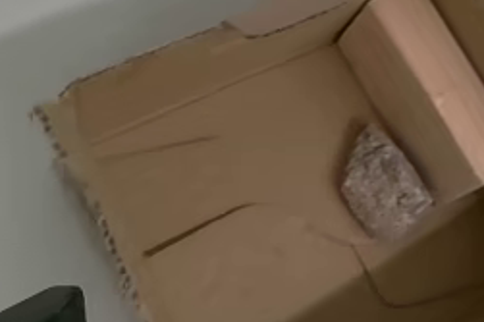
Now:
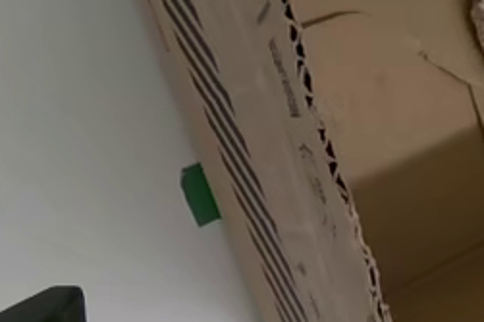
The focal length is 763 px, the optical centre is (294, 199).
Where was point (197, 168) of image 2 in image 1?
out of view
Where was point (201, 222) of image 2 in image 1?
out of view
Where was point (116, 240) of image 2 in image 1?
out of view
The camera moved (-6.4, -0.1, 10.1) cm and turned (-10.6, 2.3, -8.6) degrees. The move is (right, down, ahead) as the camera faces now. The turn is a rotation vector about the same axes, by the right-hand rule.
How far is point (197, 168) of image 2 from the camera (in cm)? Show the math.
Match in image 1: out of view, so can't triangulate
Depth ≈ 32.0 cm
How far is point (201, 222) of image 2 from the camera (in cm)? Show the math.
Match in image 1: out of view, so can't triangulate
Depth ≈ 32.2 cm
